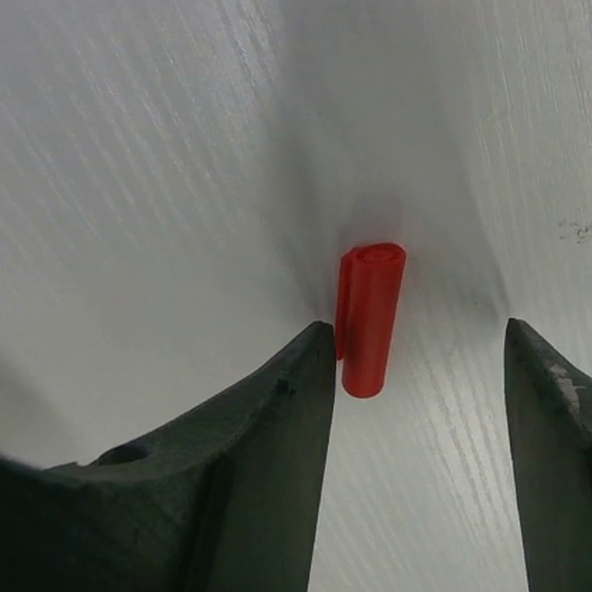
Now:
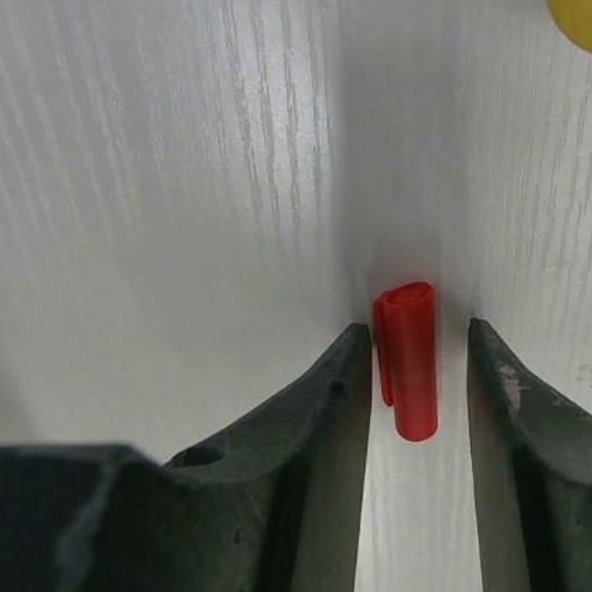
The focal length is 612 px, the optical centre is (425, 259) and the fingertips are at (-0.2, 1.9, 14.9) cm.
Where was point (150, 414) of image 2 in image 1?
[142, 394]
